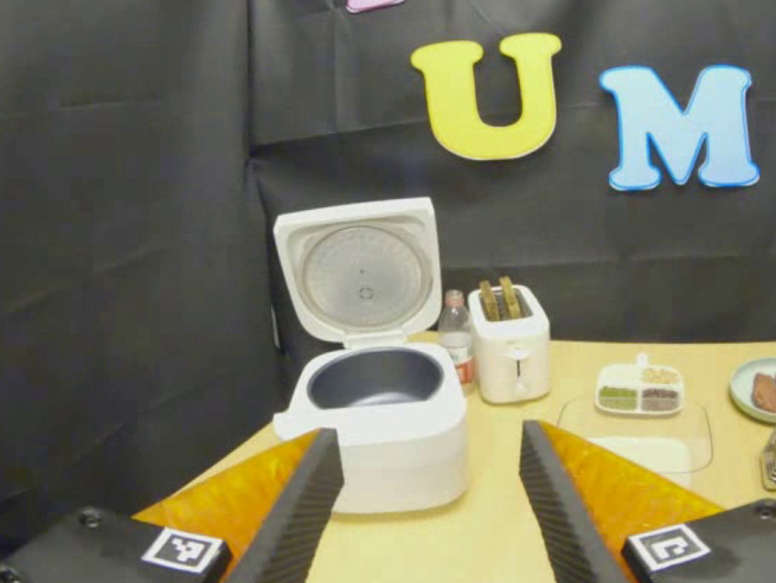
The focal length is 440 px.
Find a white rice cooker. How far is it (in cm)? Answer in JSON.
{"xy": [378, 418], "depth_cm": 50.2}
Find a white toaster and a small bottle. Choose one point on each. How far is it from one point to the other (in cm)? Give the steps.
White toaster: pixel (508, 356), depth ≈ 76.1 cm
Small bottle: pixel (455, 329), depth ≈ 82.1 cm
Difference across the image ≈ 10.3 cm
Depth difference = 82.1 - 76.1 = 6.0 cm
Straight-line distance = sqrt(difference across the image^2 + depth difference^2) = sqrt(10.3^2 + 6.0^2) = 11.9 cm
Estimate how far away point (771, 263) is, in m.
0.848
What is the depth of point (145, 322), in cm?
86.6
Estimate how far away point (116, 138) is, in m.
0.812
